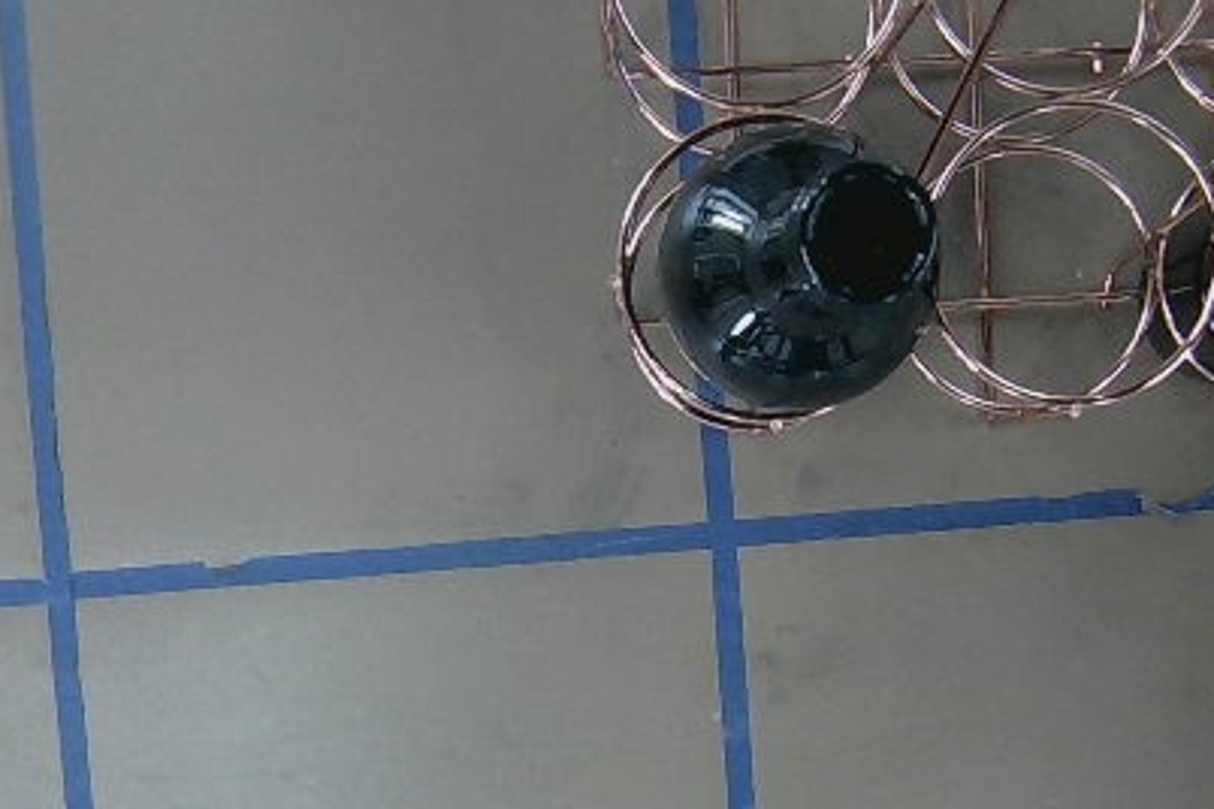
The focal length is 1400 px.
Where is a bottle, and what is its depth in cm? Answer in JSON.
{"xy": [804, 243], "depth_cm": 25.8}
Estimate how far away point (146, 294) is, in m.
0.51
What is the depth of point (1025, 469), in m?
0.51
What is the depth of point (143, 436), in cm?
51.5
